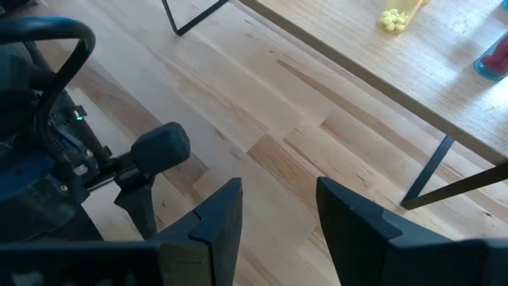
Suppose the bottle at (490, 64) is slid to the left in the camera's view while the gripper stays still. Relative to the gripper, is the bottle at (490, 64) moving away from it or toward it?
toward it
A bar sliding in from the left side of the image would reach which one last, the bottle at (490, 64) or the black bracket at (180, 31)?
the bottle
